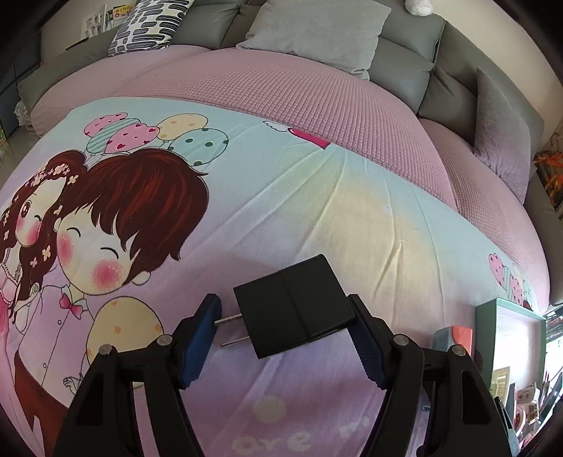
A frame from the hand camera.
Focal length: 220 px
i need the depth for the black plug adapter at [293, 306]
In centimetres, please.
It's roughly 9.5 centimetres from the lens.
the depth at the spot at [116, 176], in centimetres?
The depth is 14.4 centimetres.
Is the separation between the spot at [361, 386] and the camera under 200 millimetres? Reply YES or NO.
YES
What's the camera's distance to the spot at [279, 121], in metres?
It's 0.251 metres away.
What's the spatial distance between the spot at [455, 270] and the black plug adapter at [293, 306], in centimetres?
Looks like 19.6 centimetres.
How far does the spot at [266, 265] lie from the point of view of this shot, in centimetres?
Close to 14.0 centimetres.
